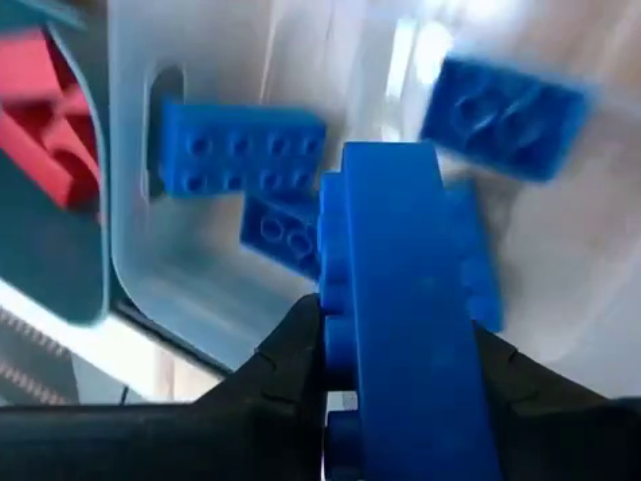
Question: Jaw opening for the blue block located at <505, 117>? Use a full sentence.
Answer: The real width of the blue block located at <505, 117> is roughly 3.4 cm.

Question: how long the blue block located at <505, 117> in real life
Use a full sentence.
Answer: In the real world, the longest dimension of the blue block located at <505, 117> is about 5.1 cm.

Question: Could you tell me how far apart the blue brick located at <422, 433> and the blue block located at <505, 117> really are? Use a full sentence.
Answer: The blue block located at <505, 117> lies at a distance from the blue brick located at <422, 433> of about 12.8 cm.

Question: Estimate depth: the blue block located at <505, 117>. Use a full sentence.
Answer: The depth of the blue block located at <505, 117> is 15.4 cm.

